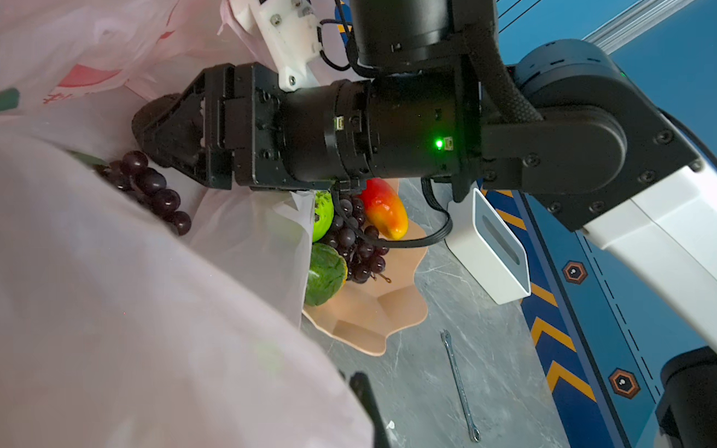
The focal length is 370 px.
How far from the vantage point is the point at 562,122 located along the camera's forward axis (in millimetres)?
151

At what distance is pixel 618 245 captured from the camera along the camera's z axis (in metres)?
0.185

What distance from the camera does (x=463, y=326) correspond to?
0.601 metres

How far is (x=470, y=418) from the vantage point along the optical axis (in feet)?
1.705

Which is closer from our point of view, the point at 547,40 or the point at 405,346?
the point at 405,346

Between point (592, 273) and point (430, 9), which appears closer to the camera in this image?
point (430, 9)

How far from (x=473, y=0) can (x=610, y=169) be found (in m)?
0.088

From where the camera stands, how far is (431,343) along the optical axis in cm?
52.4

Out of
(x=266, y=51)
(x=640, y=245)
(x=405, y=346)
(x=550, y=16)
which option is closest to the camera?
(x=640, y=245)

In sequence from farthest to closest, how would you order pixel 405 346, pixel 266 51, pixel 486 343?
pixel 486 343 → pixel 405 346 → pixel 266 51

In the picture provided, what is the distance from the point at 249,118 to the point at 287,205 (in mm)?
113

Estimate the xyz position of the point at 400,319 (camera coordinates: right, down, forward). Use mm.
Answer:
(44, 94, 408)

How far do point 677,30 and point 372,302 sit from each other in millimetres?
830

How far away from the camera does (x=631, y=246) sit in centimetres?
18.4

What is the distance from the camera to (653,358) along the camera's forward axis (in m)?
0.696

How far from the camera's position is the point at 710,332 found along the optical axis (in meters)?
0.199

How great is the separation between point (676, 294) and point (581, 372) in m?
0.682

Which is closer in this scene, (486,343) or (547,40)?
(486,343)

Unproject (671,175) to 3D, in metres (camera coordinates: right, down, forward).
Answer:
(0.134, -0.020, 0.160)

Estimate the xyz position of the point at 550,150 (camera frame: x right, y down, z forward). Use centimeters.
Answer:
(8.2, -3.0, 15.7)

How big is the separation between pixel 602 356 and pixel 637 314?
9.9 cm

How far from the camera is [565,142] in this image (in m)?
0.153

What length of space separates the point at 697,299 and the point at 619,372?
662mm
